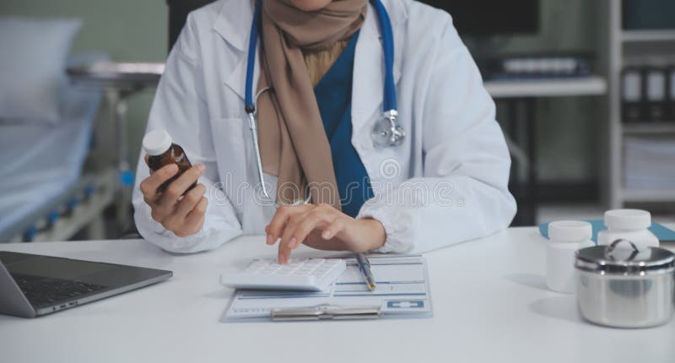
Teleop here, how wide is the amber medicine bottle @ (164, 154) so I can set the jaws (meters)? 0.04
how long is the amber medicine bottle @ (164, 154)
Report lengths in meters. 0.08
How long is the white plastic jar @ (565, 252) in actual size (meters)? 0.08
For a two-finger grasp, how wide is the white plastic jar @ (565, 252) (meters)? 0.05
